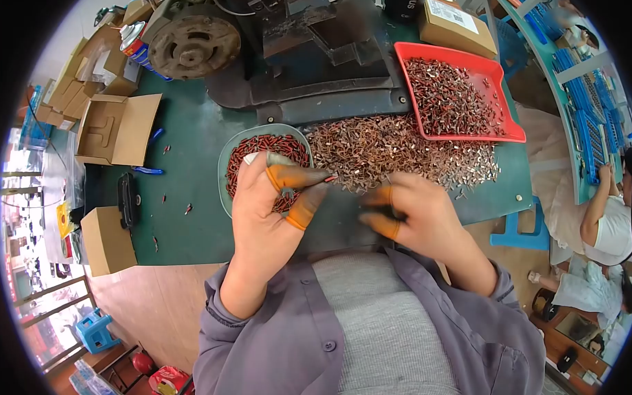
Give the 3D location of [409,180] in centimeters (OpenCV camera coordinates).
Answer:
(9.7, -1.9, 20.6)

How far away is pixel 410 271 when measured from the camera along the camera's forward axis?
221 millimetres

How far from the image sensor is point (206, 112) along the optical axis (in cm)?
29.9

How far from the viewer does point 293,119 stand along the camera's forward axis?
0.277 m

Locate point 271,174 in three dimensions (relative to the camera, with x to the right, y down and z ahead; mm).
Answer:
(-35, -19, 164)

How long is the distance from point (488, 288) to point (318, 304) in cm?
24.3

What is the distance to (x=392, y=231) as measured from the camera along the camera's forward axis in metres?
0.213

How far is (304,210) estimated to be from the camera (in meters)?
0.182

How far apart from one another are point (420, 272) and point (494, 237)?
120.2 centimetres

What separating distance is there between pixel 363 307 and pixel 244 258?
12.9cm

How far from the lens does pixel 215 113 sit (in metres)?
0.299

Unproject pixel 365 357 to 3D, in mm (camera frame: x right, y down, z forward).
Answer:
(41, 137, 139)

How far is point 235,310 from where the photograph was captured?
0.219 metres

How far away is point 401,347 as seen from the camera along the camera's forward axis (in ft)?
0.452

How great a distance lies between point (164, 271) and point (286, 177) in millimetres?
1430

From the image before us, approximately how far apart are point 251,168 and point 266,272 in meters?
0.098

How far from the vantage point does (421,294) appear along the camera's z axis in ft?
0.604
